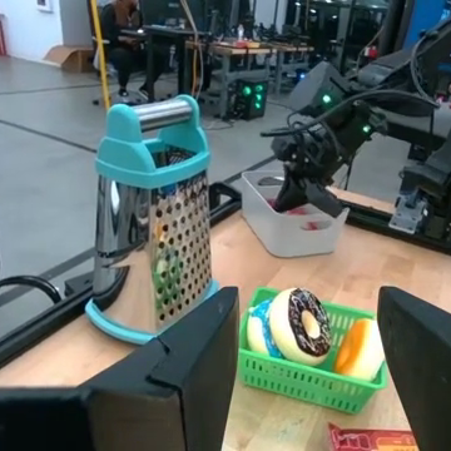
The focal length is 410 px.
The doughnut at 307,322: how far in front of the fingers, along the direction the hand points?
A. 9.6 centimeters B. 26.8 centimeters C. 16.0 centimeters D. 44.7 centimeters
B.
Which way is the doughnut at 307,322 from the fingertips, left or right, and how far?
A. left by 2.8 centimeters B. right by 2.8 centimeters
B.
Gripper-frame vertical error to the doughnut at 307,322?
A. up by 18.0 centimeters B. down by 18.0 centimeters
B.
